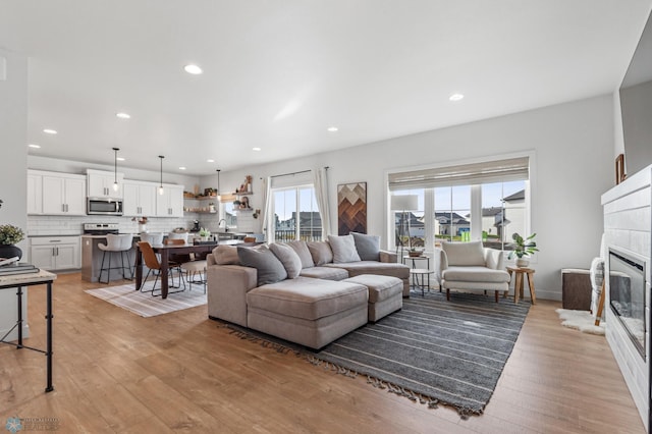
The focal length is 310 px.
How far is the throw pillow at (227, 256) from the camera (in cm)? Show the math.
Edge pixels: (212, 254), (238, 254)
Real size: about 28.8 cm
Size in the image = 238 - 212 = 26 px
Distance from the camera = focal length * real size / size in the image = 310 * 28.8 / 26 = 343.4 cm
